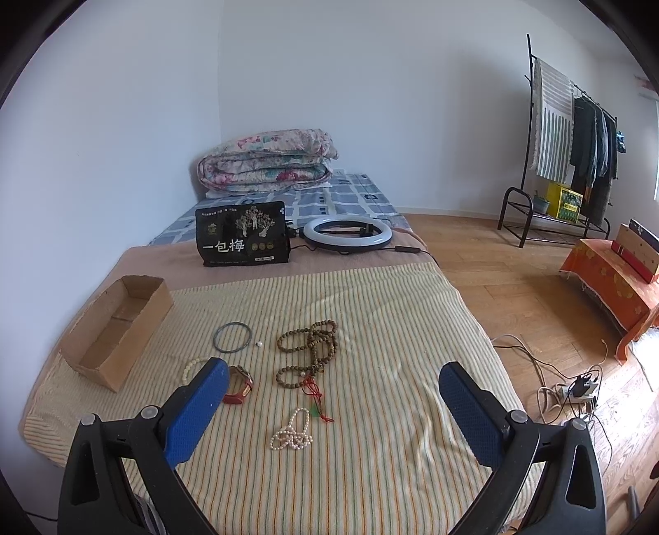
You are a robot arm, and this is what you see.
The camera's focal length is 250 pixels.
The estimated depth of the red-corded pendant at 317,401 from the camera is 31.8 centimeters.
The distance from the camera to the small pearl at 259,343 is 39.6 centimeters.
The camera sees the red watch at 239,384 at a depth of 33.3 centimeters.
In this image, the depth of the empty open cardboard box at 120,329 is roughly 39.7 centimeters.
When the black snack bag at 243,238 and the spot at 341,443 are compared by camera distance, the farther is the black snack bag at 243,238.
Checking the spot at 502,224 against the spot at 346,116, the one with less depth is the spot at 346,116.
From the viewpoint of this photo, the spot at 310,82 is 128.2 centimeters away.
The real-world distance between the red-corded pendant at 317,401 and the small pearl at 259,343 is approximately 14.0 centimeters.
